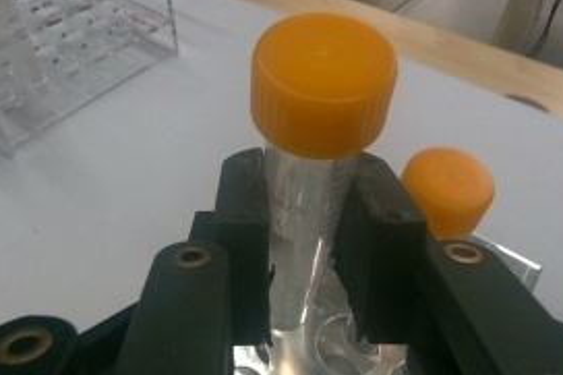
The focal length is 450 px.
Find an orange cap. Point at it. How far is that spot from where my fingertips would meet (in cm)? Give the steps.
Where the fingertips would meet: pixel (304, 218), depth ≈ 11.2 cm
Orange cap: pixel (448, 177), depth ≈ 10.4 cm
Ahead = object depth − fingertip depth = 10.4 − 11.2 = -0.8 cm
Right of the fingertips ≈ 3.3 cm
Down from the fingertips ≈ -1.0 cm
Straight-line distance = √(ahead² + right² + down²) = √((-0.8)² + 3.3² + (-1.0)²) = 3.5 cm
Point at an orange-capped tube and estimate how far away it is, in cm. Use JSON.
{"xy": [326, 61], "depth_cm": 6.0}
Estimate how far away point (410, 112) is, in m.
0.32
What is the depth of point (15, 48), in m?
0.27
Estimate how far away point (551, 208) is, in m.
0.26
